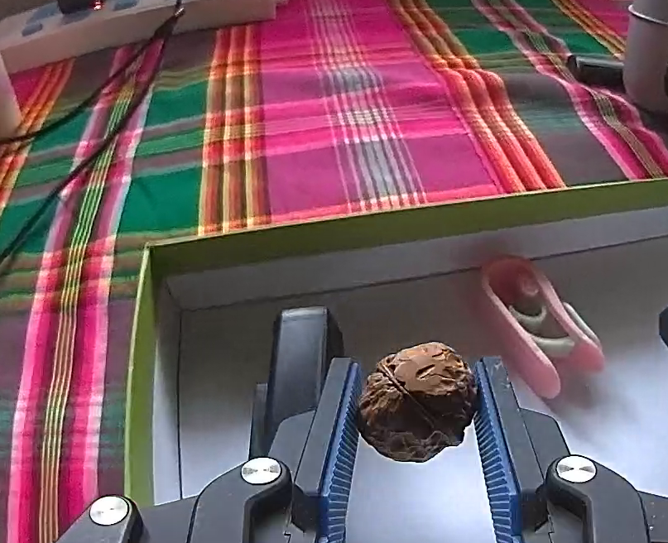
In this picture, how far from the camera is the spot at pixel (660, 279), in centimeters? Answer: 17.2 centimeters
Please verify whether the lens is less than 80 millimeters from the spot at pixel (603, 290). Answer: no
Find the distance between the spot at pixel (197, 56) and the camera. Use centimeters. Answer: 29.9 centimeters
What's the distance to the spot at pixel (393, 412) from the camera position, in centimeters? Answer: 10.3 centimeters
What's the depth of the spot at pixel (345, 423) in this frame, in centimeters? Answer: 10.0 centimeters
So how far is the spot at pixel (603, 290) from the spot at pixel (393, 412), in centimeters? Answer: 11.3 centimeters
